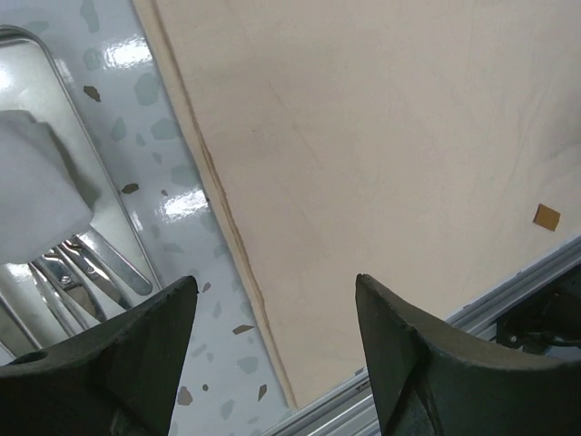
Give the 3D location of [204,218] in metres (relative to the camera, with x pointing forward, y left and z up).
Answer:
(0.254, 0.066, 0.002)

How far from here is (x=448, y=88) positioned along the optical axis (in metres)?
0.311

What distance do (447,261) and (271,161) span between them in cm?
23.7

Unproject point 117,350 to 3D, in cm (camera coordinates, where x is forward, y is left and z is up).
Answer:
(8.0, 4.1, -2.9)

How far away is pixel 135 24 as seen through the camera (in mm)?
201

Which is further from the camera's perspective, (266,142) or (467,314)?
(467,314)

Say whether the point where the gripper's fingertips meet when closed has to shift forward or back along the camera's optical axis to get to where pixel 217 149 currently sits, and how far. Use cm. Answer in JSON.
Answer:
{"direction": "forward", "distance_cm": 9.0}

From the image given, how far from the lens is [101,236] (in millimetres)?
226

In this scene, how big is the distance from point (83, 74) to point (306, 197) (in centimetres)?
16.6

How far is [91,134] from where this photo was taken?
0.208 meters

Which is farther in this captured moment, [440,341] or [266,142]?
[266,142]

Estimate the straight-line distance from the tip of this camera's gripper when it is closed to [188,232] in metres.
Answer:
0.125

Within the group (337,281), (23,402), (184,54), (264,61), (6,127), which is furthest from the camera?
(337,281)

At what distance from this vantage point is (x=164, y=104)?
0.220 metres

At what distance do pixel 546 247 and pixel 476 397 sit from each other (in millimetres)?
517

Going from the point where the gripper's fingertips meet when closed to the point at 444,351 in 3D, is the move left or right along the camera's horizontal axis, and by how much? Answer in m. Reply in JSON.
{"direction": "right", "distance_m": 0.038}

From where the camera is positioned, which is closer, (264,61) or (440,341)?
(440,341)

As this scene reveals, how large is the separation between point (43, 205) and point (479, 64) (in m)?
0.357

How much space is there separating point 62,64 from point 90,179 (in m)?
0.064

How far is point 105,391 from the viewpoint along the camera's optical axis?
74 millimetres

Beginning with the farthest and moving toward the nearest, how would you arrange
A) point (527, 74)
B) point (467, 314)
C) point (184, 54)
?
point (467, 314), point (527, 74), point (184, 54)

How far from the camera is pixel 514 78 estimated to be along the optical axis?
1.132 feet

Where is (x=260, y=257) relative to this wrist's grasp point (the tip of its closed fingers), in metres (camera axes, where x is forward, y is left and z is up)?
(0.131, 0.020, -0.004)

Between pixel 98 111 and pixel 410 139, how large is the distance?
24.1cm

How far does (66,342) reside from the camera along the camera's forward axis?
0.272 ft

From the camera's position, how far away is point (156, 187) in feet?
0.764

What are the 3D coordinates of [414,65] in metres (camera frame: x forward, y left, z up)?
(0.289, -0.097, 0.127)
